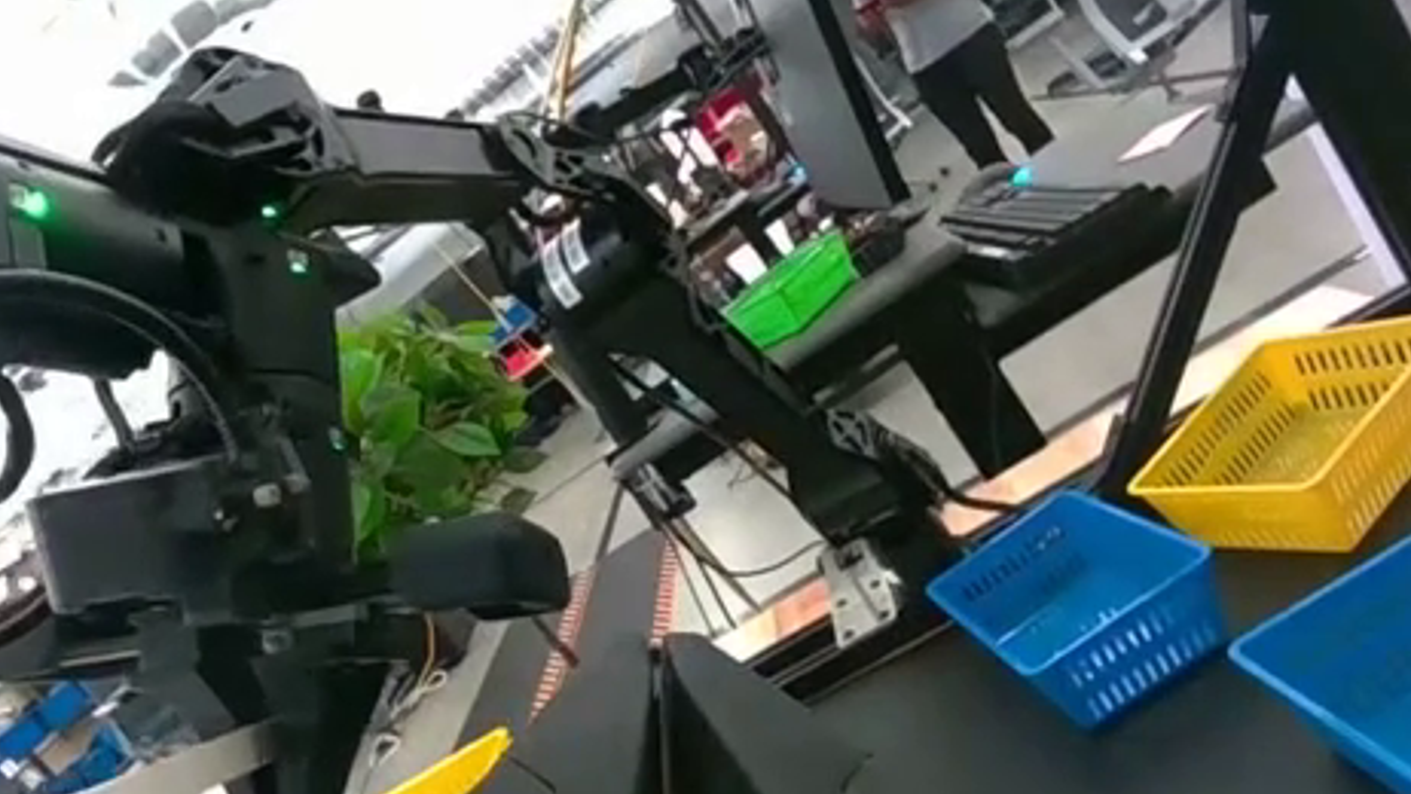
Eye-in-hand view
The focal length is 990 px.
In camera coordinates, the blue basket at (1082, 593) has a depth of 617 millimeters.
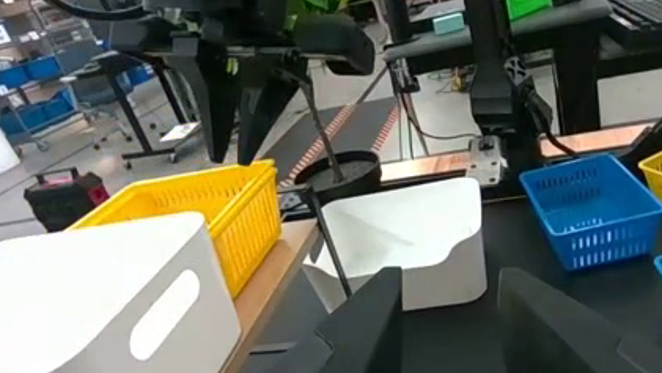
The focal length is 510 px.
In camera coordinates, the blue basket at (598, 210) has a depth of 601 millimeters.
